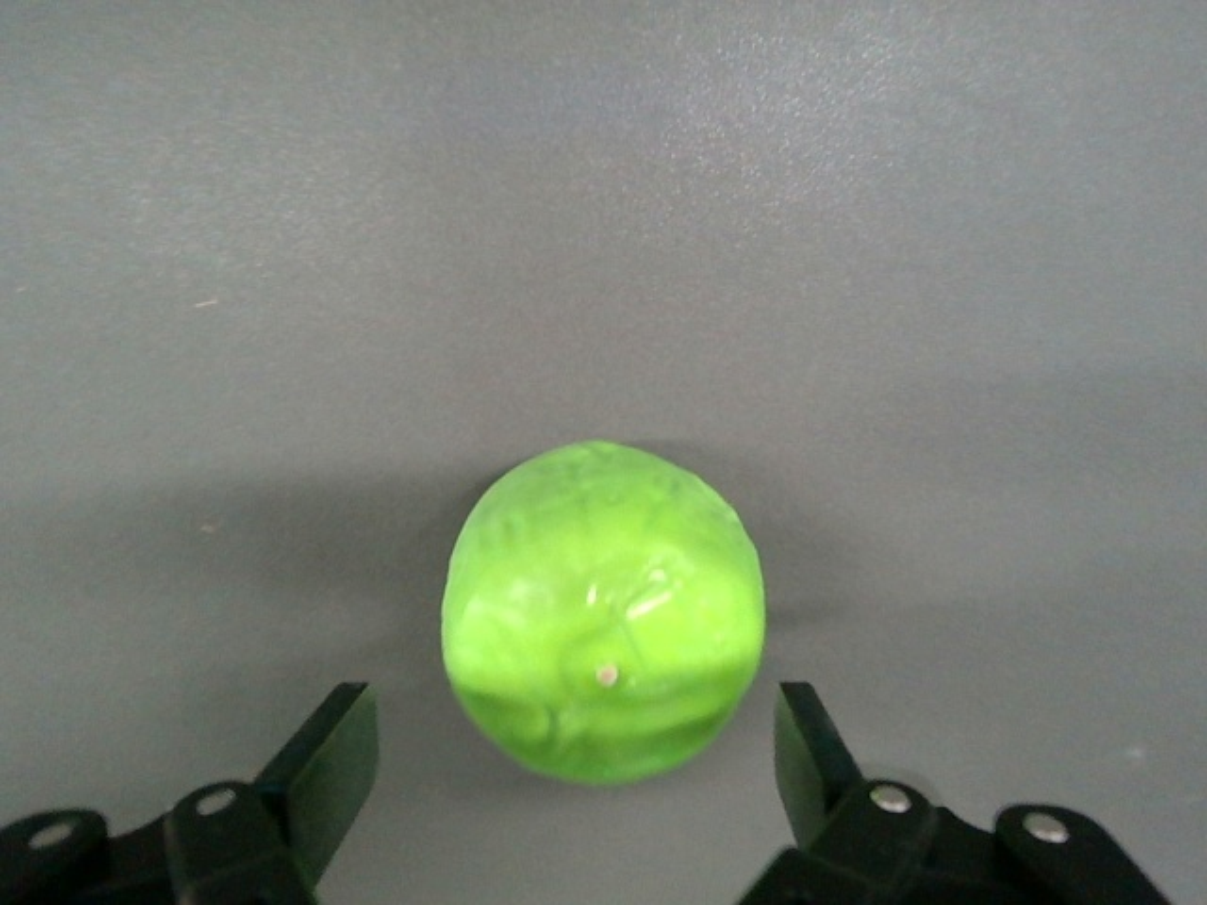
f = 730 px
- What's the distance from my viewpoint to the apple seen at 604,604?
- Roughly 13 cm.
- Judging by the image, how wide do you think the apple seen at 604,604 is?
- Roughly 6 cm.
